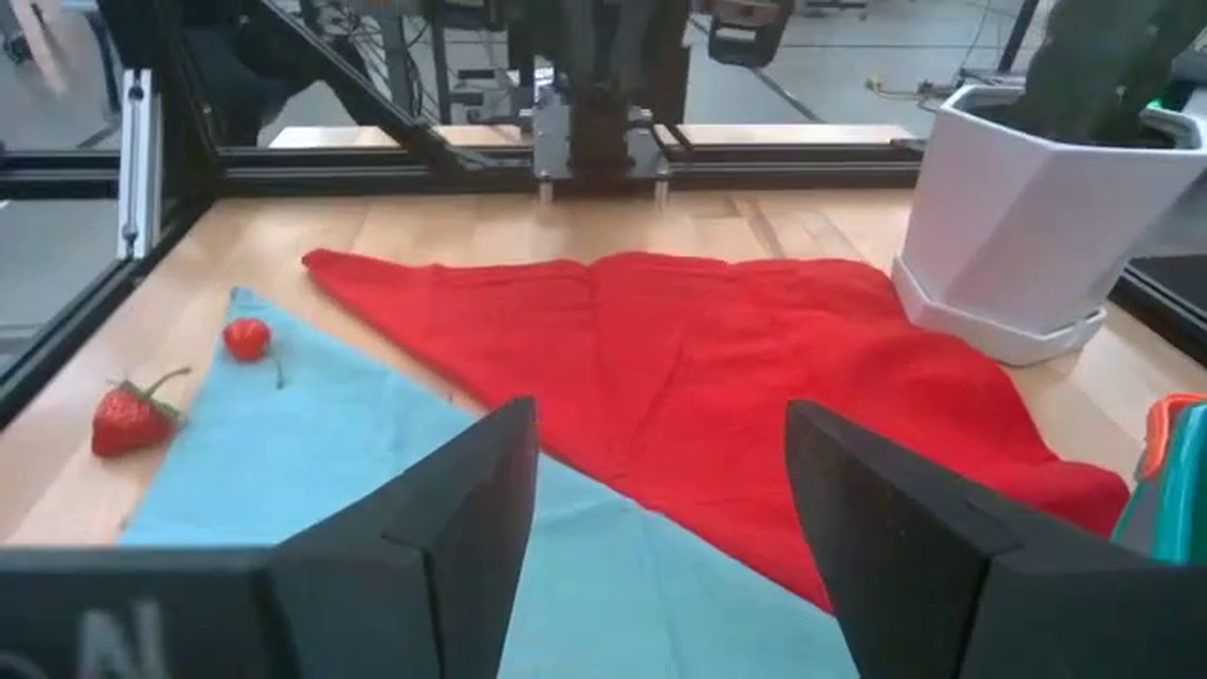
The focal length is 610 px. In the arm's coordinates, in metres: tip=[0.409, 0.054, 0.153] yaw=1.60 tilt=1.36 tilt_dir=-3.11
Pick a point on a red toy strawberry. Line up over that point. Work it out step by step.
Red toy strawberry: at (136, 421)
Where the gripper would land: below the image
Error right in the image ~ -0.240 m
Error up in the image ~ 0.144 m
Image right, in the arm's axes = (cos(yaw), sin(yaw)) = (cos(1.60), sin(1.60)) = (-0.029, 1.000)
Image up, in the arm's axes = (-sin(yaw), cos(yaw)) = (-1.000, -0.029)
Move = error right * image right + error up * image up = -0.240 * (-0.029, 1.000) + 0.144 * (-1.000, -0.029) = (-0.137, -0.244) m
New position = tip + move = (0.409, 0.054) + (-0.137, -0.244) = (0.272, -0.190) m
Length of the move = sqrt((-0.137)**2 + (-0.244)**2) = 0.280 m
Lined up to begin with (within 0.02 m)? 0.280 >= 0.02, so no
